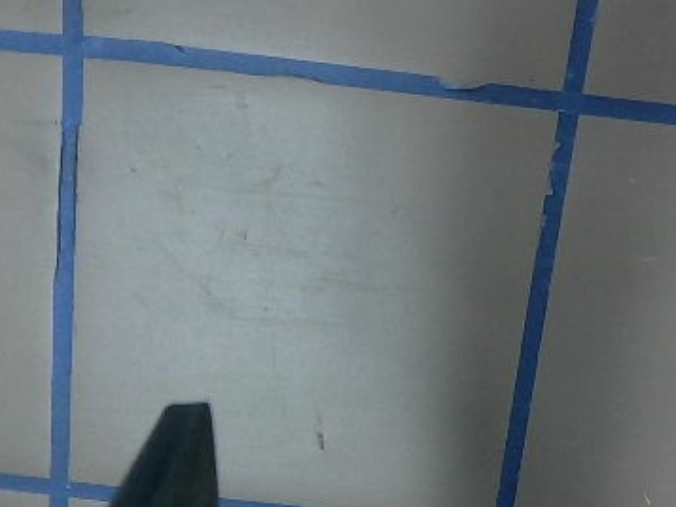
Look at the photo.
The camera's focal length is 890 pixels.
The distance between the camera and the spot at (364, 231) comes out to 440 millimeters.
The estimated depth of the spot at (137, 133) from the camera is 436 millimeters.
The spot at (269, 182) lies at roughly 438 millimeters from the camera.
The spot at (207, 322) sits 461 millimeters from the camera.
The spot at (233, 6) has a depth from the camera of 415 millimeters.
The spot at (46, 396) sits 480 millimeters from the camera.
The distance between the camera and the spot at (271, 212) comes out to 442 millimeters.
